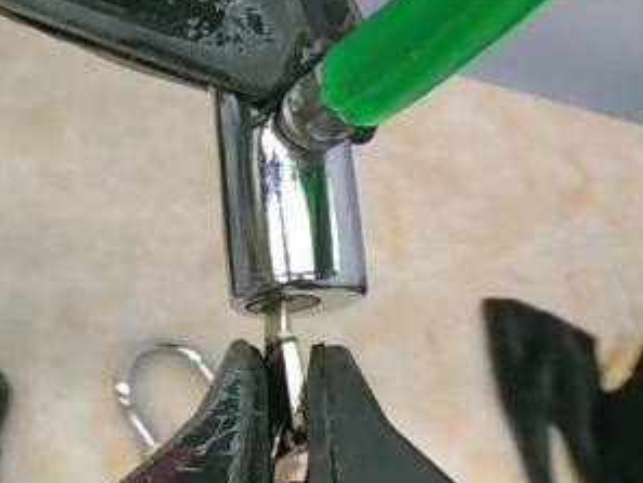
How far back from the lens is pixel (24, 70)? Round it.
roughly 57 centimeters
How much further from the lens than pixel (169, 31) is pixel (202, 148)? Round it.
roughly 45 centimeters
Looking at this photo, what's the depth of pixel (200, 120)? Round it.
roughly 60 centimeters
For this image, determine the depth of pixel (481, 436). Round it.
roughly 56 centimeters
